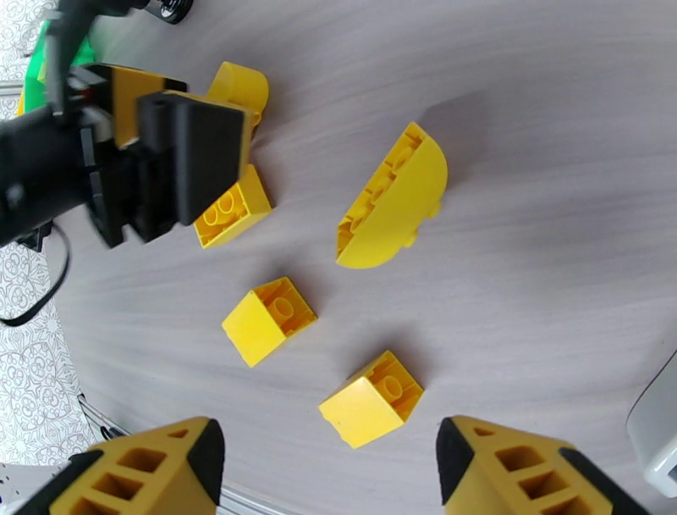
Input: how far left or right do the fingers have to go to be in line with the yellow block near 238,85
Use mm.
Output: Left 55 mm
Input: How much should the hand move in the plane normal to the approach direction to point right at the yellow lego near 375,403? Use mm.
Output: Right 16 mm and down 47 mm
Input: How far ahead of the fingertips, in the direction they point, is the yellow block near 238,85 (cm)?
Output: 13.6 cm
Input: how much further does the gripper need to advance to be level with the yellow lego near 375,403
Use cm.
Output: 5.3 cm
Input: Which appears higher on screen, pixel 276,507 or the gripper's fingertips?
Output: The gripper's fingertips
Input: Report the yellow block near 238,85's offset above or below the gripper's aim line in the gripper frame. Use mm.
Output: Up 91 mm
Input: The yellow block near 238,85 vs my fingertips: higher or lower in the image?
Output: Higher
